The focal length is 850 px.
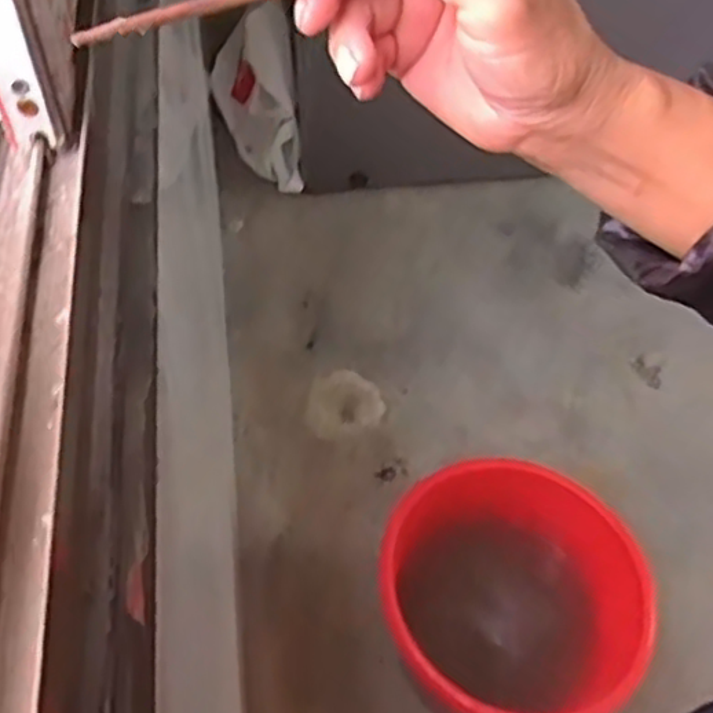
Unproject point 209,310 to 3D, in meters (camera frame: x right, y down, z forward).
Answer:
(-0.257, -0.083, 1.451)

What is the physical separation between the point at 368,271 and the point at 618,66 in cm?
119.4

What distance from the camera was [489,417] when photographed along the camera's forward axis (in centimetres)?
141.9

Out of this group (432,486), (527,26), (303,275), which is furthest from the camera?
(303,275)

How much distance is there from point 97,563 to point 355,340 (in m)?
1.186

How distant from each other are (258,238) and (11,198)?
1.222m

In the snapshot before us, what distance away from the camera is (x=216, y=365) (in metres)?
1.411

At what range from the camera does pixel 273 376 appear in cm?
142.6

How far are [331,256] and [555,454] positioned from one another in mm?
501

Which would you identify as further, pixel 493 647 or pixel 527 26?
pixel 493 647

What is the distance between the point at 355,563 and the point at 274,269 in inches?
21.46

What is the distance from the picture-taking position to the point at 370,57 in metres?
0.283

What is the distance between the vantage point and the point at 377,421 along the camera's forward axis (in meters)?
1.399

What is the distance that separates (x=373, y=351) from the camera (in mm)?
1465

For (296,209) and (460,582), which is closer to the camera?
(460,582)

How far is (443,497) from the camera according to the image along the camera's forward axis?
3.688 feet

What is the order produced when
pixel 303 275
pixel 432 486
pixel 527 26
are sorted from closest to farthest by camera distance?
pixel 527 26 < pixel 432 486 < pixel 303 275

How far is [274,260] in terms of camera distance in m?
1.536

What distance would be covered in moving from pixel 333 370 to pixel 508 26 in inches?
46.44

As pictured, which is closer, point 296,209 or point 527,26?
point 527,26

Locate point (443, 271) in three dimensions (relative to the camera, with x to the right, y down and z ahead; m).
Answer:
(0.144, -0.150, 1.471)

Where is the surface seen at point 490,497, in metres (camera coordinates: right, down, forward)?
(0.162, 0.171, 1.122)

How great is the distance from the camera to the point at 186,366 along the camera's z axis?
1380mm
